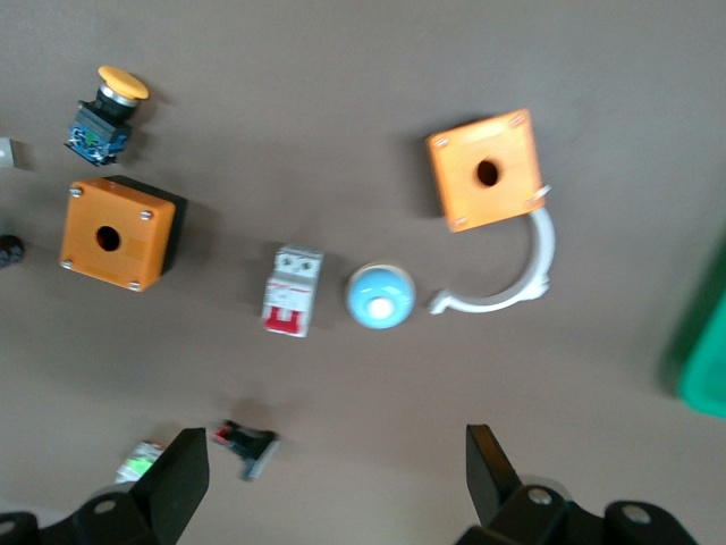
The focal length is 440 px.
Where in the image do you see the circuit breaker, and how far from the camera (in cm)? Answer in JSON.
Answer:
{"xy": [292, 291], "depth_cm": 37.2}

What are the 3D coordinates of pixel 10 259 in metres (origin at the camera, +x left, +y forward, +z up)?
(0.341, 0.418, 0.014)

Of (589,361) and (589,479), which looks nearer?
(589,361)

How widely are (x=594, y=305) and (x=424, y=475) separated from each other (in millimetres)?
266

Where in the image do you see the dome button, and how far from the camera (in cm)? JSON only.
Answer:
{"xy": [380, 295], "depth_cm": 40.0}

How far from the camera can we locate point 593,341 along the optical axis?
449 mm

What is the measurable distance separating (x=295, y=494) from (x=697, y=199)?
0.53 m

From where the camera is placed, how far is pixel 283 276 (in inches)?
14.99

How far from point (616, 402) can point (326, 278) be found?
1.113 ft

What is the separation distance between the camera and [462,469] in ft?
1.64

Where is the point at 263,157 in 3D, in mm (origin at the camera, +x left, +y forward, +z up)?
(93, 402, 107)

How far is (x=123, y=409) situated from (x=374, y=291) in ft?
1.06

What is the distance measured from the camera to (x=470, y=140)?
33.3 cm

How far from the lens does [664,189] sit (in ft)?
1.31

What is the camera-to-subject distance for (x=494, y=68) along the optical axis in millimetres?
374

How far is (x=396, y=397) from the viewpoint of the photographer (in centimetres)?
47.5

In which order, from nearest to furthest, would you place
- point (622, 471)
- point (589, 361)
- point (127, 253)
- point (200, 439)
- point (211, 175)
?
point (200, 439), point (127, 253), point (211, 175), point (589, 361), point (622, 471)

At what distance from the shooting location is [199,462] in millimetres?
143
